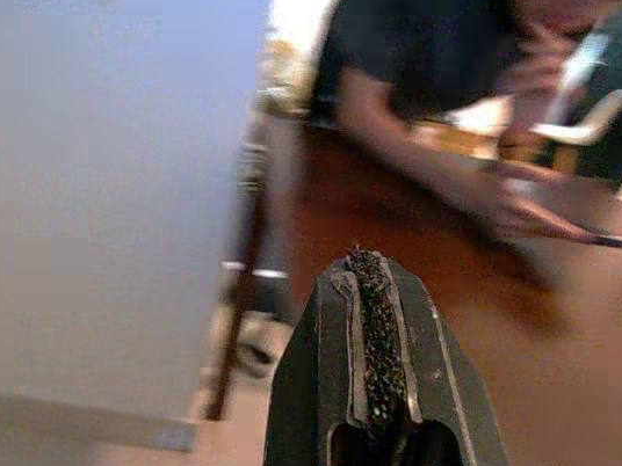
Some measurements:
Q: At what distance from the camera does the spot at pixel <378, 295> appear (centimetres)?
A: 8.4 cm.
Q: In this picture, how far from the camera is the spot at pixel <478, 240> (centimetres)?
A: 49.0 cm.
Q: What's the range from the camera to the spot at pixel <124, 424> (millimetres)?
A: 824 mm.
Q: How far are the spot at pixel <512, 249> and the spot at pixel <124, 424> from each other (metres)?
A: 0.703 m.
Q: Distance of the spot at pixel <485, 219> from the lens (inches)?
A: 19.7 in.
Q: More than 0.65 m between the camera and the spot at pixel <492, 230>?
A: No.
